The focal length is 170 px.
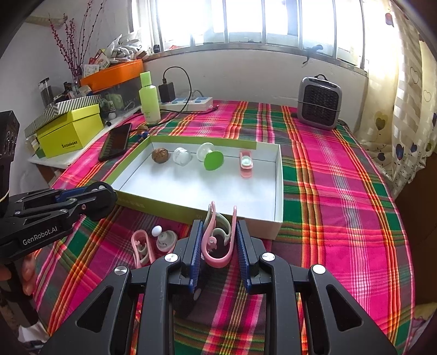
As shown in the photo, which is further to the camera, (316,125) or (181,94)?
(181,94)

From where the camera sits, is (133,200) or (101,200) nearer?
(101,200)

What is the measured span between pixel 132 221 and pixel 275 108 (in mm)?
507

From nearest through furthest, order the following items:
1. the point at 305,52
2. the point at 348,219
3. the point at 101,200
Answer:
1. the point at 101,200
2. the point at 348,219
3. the point at 305,52

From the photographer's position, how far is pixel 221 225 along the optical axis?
11.9 cm

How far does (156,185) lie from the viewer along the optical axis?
0.248 meters

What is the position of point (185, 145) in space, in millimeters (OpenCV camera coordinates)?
(-58, -69, 296)

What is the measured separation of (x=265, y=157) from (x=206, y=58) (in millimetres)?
520

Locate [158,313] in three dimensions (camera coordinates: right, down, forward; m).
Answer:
(-0.021, 0.046, 0.044)

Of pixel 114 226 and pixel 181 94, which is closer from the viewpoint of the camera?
pixel 114 226

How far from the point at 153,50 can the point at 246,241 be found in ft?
2.679

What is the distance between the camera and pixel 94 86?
45.6 cm

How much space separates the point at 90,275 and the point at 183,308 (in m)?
0.127

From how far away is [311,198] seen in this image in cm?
21.0

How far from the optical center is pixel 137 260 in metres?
0.146

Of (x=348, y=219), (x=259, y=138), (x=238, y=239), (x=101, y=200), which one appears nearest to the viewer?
(x=238, y=239)

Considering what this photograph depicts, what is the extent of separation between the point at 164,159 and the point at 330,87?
0.420 meters

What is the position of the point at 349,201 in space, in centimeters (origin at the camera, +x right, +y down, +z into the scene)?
(20.0, 2.8, 19.5)

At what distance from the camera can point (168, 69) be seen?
22.57 inches

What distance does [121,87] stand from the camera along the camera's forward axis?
1.644ft

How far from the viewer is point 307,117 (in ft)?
1.219

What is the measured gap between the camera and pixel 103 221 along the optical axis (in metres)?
0.204

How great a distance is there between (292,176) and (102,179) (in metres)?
0.344
